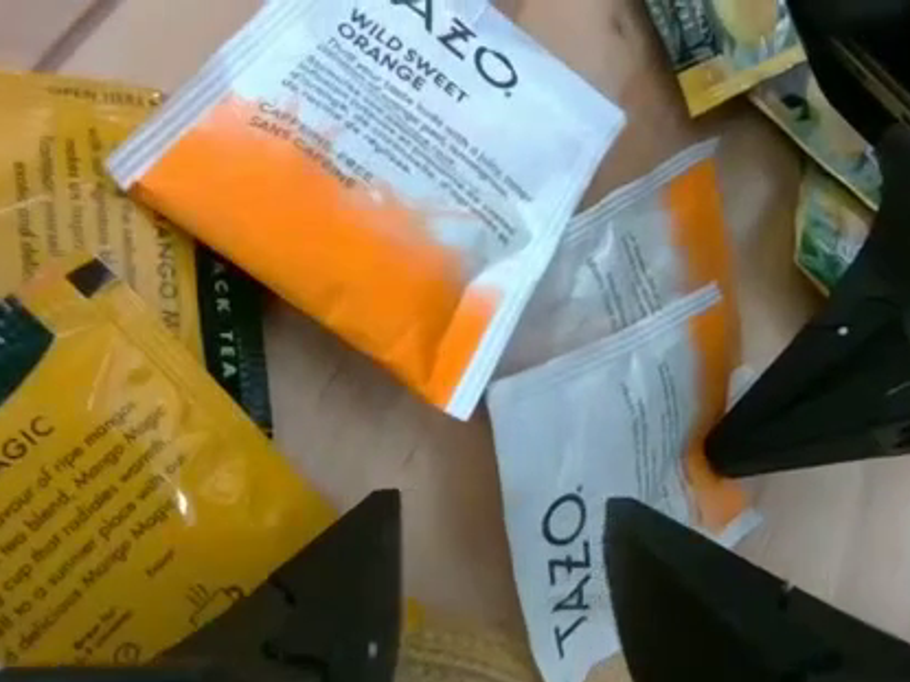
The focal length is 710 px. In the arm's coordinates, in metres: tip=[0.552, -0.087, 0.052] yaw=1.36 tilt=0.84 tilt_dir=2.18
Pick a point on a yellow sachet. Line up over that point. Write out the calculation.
Yellow sachet: at (36, 512)
Going straight down, the gripper lands at: (433, 531)
Gap right in the picture ~ -0.062 m
Gap up in the picture ~ 0.000 m
Picture right, in the arm's axes = (cos(yaw), sin(yaw)) = (cos(1.36), sin(1.36)) = (0.209, 0.978)
Picture up, in the arm's axes = (-sin(yaw), cos(yaw)) = (-0.978, 0.209)
Move = gap right * picture right + gap up * picture up = -0.062 * (0.209, 0.978) + 0.000 * (-0.978, 0.209) = (-0.013, -0.061) m
Target = tip + move = (0.552, -0.087) + (-0.013, -0.061) = (0.539, -0.148) m
Distance to move = sqrt((-0.013)**2 + (-0.061)**2) = 0.062 m
Lined up before the move (within 0.02 m)? 0.062 >= 0.02, so no
